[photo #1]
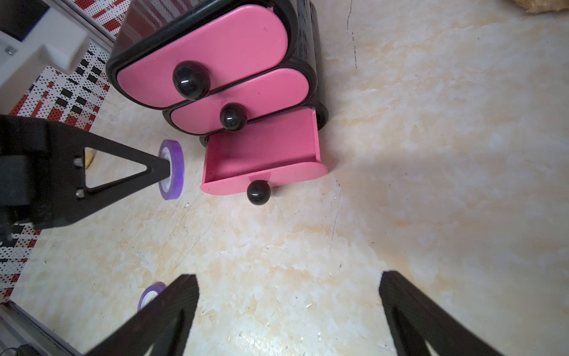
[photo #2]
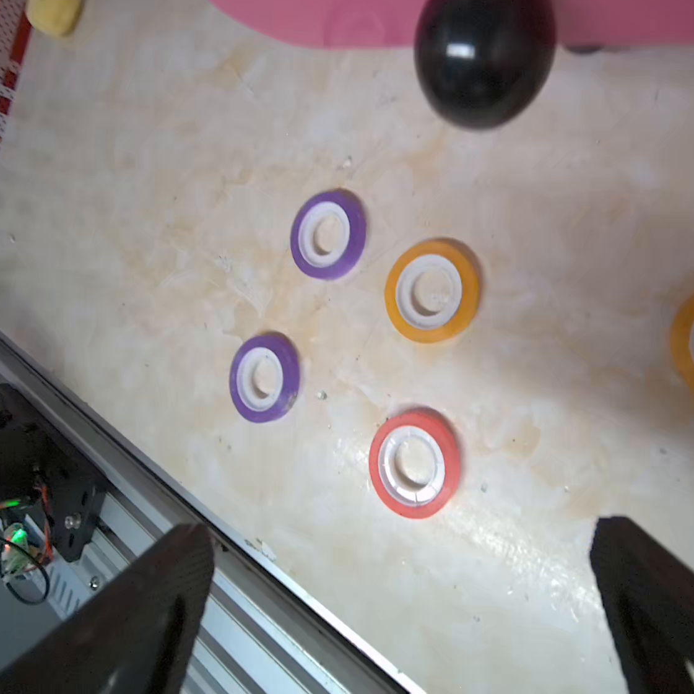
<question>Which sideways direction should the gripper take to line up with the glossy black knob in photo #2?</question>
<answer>right</answer>
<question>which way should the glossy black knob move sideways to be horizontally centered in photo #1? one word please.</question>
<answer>right</answer>
